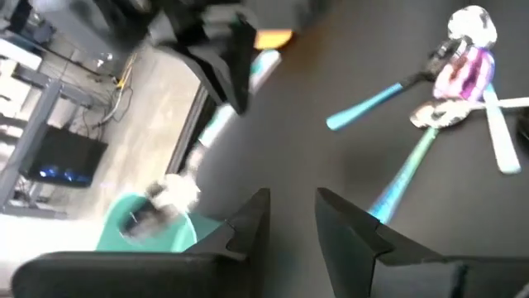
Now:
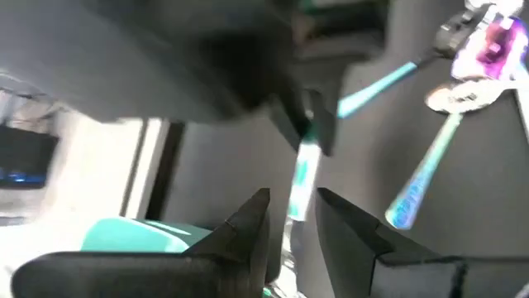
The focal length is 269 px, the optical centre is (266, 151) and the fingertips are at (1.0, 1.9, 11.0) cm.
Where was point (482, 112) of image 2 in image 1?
[456, 129]
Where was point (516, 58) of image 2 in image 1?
[483, 83]
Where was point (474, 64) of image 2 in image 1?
[449, 86]
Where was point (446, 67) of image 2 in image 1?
[428, 89]
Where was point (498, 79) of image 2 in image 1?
[469, 100]
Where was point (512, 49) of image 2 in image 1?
[480, 75]
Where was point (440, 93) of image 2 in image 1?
[422, 111]
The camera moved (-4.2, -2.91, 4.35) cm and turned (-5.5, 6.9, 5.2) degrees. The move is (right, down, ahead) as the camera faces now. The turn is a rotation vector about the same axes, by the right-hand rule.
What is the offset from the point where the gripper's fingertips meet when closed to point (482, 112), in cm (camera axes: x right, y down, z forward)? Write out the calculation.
Same point in image 1: (456, 129)
Lens distortion: small
Corrected for the turn = (456, 129) rotated by (5.5, -6.9, -5.2) degrees = (410, 90)
Parallax in x = 410 - 482 = -72 px
Pixels from centre = 410 - 266 = 144 px
Depth = (focal length · move right - pixels from centre · move ahead) / parallax = (269 · (-4.2) - 144 · 4.35) / (-72) = (-1129.8 - 626.4) / (-72) = -1756.2 / (-72) = 24.4 cm
Right of the camera ≈ 19.9 cm
Down from the camera ≈ -3.6 cm
Offset = (right, down, depth) - fingertips = (19.9, -3.6, 24.4) - (1.0, 1.9, 11.0) = (18.9, -5.5, 13.4) cm
Is that point where the fingertips would close? no
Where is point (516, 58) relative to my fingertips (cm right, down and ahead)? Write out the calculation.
Same point in image 1: (483, 83)
Lens distortion: small
Corrected for the turn = (483, 83) rotated by (5.5, -6.9, -5.2) degrees = (432, 44)
Parallax in x = 432 - 516 = -84 px
Pixels from centre = 432 - 266 = 166 px
Depth = (focal length · move right - pixels from centre · move ahead) / parallax = (269 · (-4.2) - 166 · 4.35) / (-84) = (-1129.8 - 722.1) / (-84) = -1851.9 / (-84) = 22.0 cm
Right of the camera ≈ 20.7 cm
Down from the camera ≈ -7.7 cm
Offset = (right, down, depth) - fingertips = (20.7, -7.7, 22.0) - (1.0, 1.9, 11.0) = (19.7, -9.6, 11.0) cm
Is that point where the fingertips would close? no
